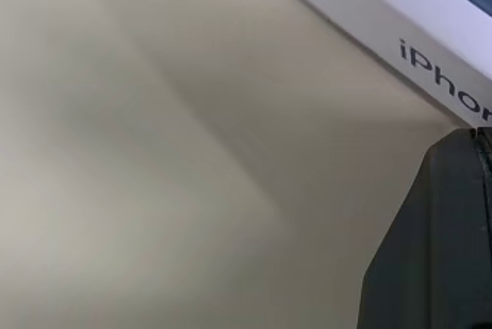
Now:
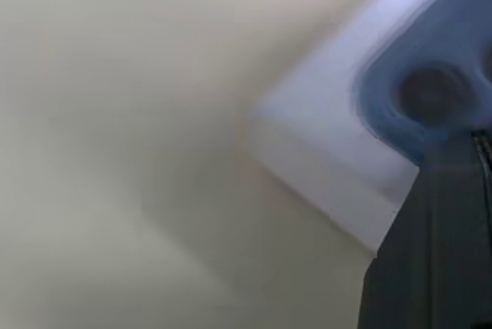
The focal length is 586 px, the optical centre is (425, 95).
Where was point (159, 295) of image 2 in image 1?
out of view
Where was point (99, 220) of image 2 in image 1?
out of view
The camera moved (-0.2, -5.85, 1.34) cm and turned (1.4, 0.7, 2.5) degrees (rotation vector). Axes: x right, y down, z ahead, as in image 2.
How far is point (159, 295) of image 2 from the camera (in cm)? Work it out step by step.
Same point in image 1: out of view, so can't triangulate
Depth by eye ≈ 10.6 cm
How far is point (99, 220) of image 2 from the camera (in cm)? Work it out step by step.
Same point in image 1: out of view, so can't triangulate
Depth by eye ≈ 11.0 cm
